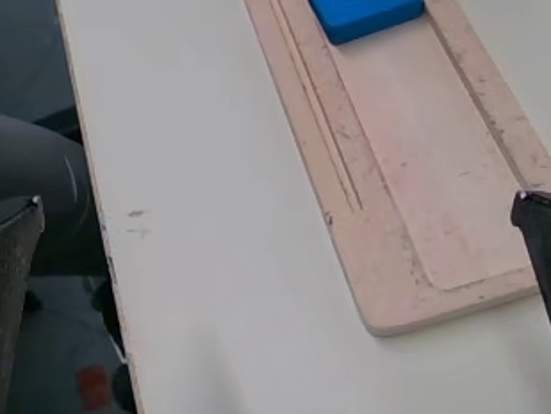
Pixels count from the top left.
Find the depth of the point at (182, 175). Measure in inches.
Around 8.6 inches.
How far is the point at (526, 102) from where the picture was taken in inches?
Around 8.5 inches.
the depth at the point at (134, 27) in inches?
Around 9.6 inches.
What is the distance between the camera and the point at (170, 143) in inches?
Around 8.8 inches.
